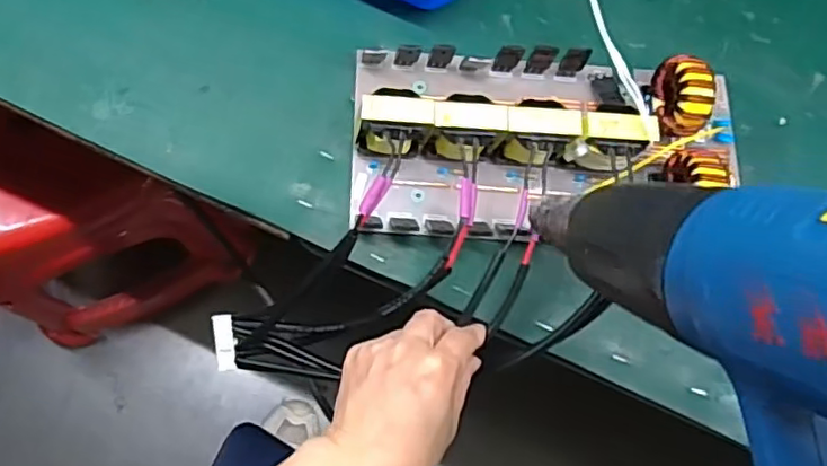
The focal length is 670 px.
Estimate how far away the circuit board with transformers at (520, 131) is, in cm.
43.8
